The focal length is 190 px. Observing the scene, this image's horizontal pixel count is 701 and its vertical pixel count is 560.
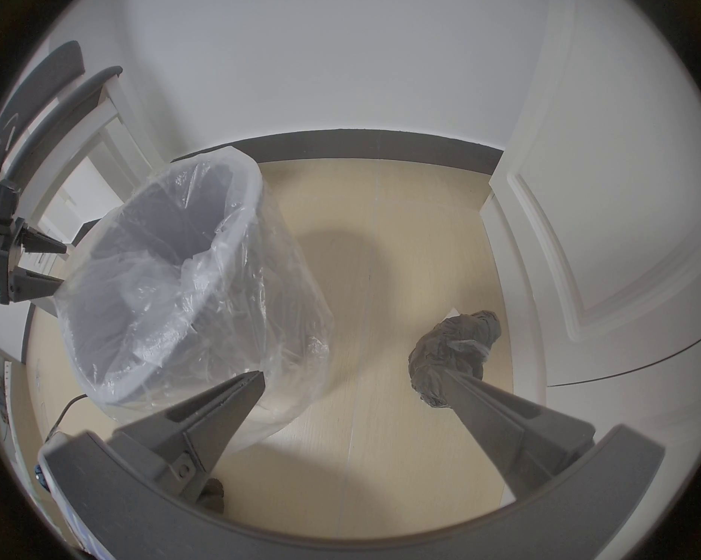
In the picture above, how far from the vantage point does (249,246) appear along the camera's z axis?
0.09m

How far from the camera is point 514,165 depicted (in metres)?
0.24

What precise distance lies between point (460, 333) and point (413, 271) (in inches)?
8.22

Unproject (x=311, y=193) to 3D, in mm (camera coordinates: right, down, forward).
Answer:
(-101, -221, 467)

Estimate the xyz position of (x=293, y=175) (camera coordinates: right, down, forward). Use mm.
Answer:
(-167, -306, 514)

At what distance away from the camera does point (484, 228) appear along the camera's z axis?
38.9 centimetres

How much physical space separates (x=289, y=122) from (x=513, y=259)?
2.141 feet

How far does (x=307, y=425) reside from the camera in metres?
0.23

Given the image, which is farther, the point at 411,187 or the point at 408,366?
the point at 411,187

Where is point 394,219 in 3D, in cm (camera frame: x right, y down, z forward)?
(9.7, -13.3, 41.0)

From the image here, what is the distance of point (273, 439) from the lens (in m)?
0.22

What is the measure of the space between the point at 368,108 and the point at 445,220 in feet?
1.18

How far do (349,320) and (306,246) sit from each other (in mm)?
178

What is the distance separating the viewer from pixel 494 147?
41.2 cm

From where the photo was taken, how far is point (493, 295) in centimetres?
31.5

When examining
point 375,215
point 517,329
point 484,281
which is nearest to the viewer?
point 517,329

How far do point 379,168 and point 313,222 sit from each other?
274 millimetres

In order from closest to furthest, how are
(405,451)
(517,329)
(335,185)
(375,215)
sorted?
1. (405,451)
2. (517,329)
3. (375,215)
4. (335,185)

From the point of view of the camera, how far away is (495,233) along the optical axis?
0.34 m

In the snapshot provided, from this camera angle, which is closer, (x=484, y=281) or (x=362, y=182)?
(x=484, y=281)

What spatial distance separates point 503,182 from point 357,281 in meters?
0.34

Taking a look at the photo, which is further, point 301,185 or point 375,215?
point 301,185

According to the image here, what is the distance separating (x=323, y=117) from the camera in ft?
1.44
